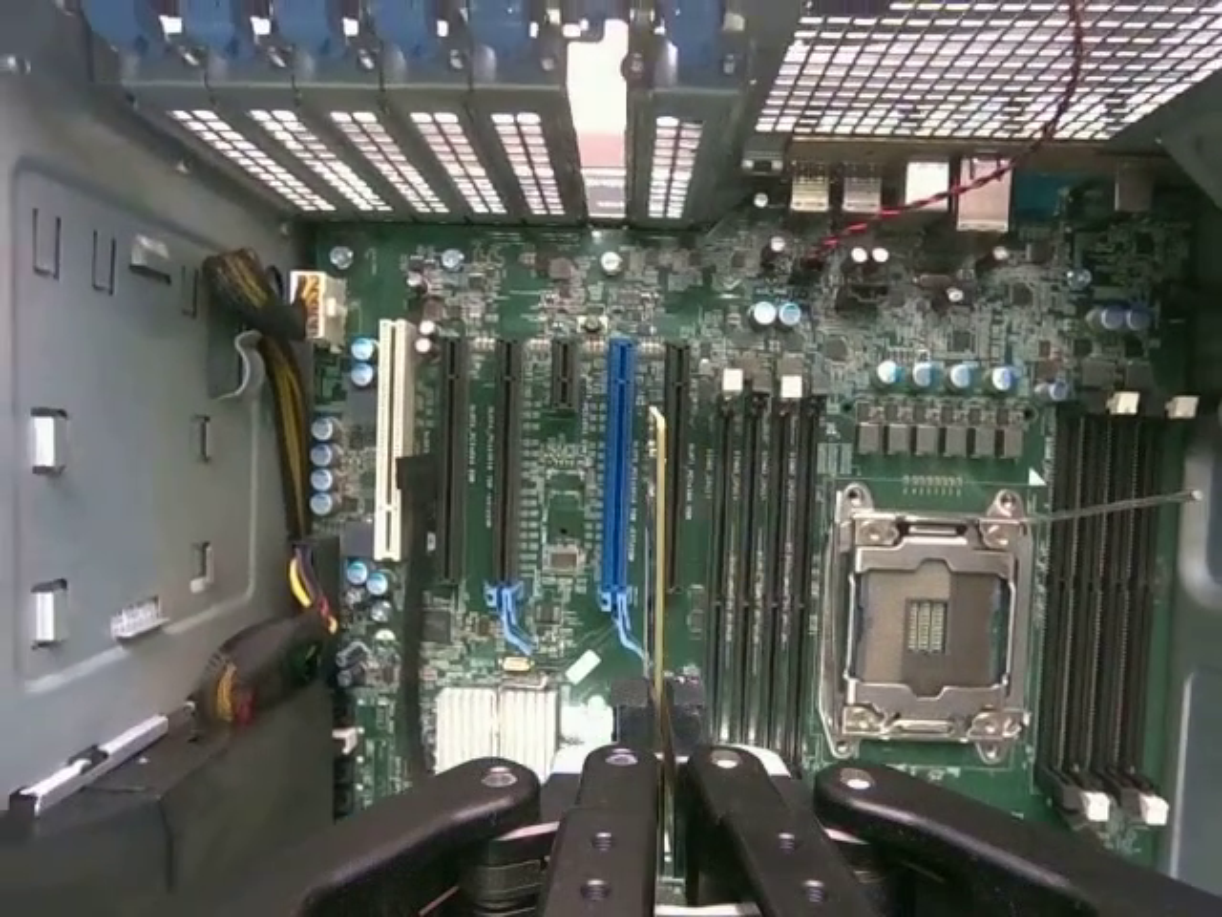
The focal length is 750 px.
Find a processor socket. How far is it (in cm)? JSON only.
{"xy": [927, 591], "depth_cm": 27.9}
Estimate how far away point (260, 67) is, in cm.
17.4
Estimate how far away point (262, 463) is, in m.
0.263
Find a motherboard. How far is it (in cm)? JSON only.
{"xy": [766, 469], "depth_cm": 28.0}
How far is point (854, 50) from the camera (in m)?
0.186
